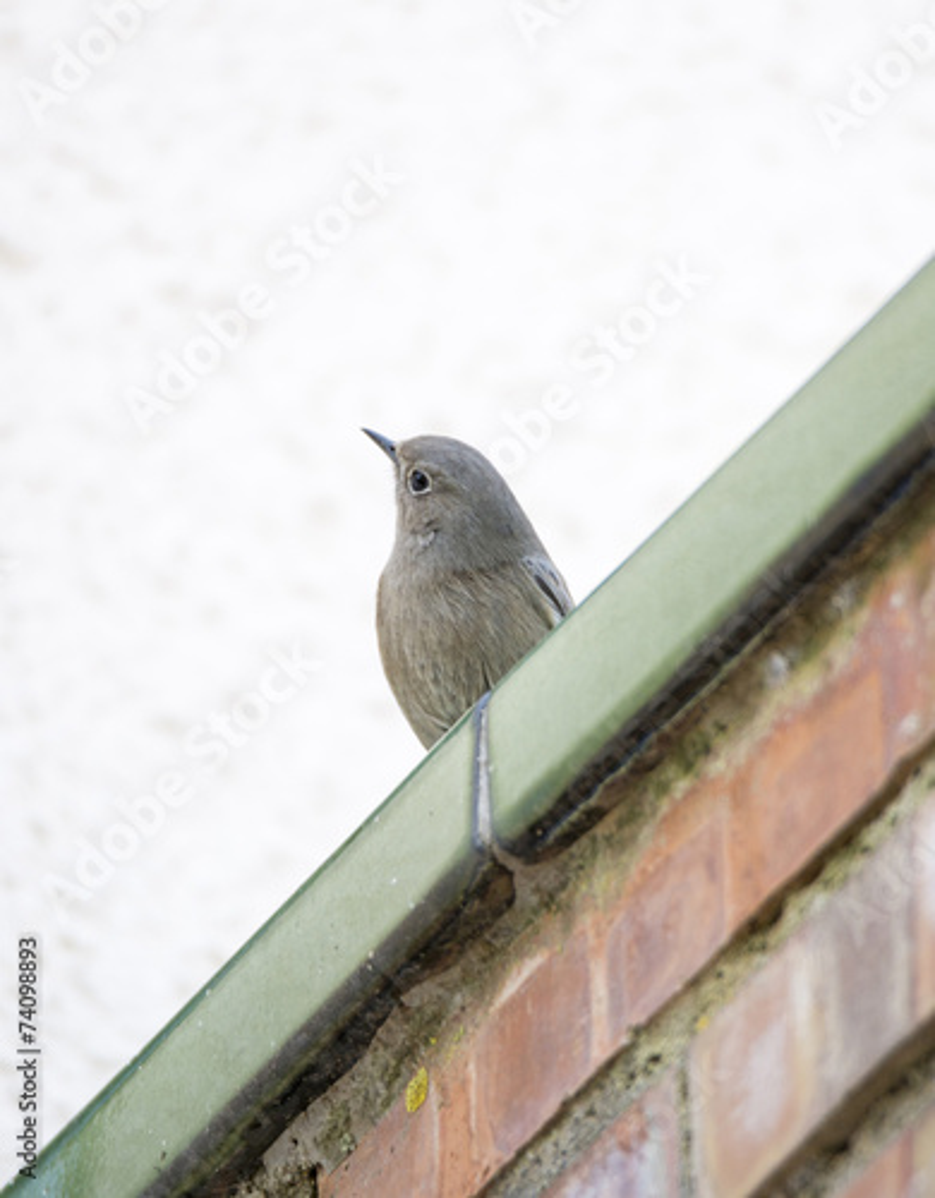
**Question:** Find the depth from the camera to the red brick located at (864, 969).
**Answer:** roughly 90.7cm

